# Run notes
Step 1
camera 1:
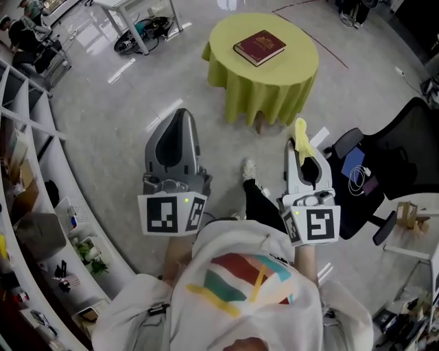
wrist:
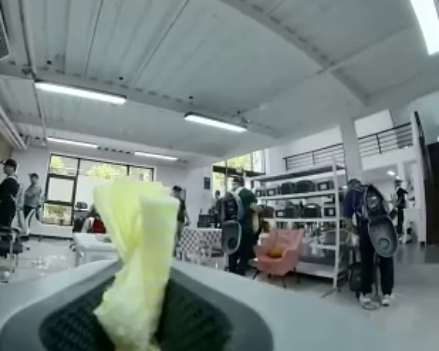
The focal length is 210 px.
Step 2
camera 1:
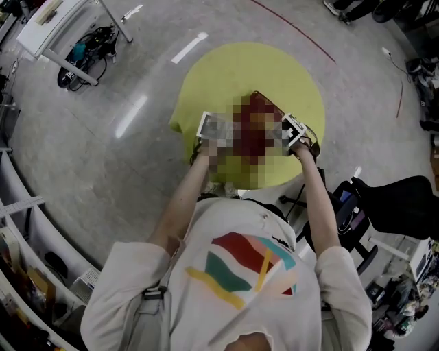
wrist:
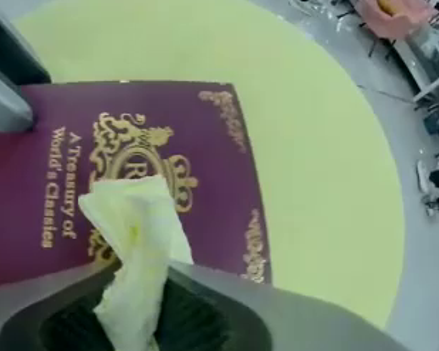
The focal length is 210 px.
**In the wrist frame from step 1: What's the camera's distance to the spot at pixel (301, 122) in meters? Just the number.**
4.23

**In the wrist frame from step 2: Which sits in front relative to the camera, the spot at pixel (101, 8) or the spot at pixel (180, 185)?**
spot at pixel (180, 185)

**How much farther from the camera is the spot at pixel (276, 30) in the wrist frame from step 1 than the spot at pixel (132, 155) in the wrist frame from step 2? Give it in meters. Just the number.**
1.67

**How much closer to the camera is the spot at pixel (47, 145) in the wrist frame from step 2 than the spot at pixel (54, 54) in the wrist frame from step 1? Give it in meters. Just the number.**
1.63

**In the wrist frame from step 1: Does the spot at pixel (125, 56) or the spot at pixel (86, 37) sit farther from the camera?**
spot at pixel (125, 56)

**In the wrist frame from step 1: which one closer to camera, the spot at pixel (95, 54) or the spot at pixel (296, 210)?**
spot at pixel (95, 54)

